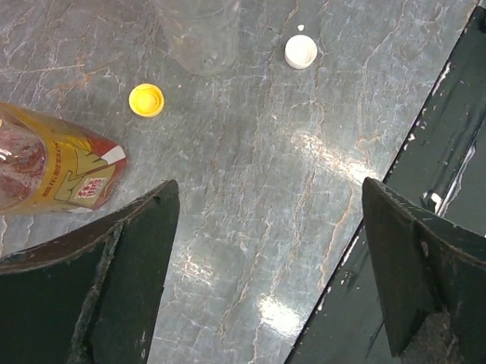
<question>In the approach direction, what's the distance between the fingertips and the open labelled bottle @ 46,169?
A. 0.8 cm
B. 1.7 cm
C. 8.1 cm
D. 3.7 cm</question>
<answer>D. 3.7 cm</answer>
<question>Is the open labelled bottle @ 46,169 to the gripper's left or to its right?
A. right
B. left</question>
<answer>B. left</answer>
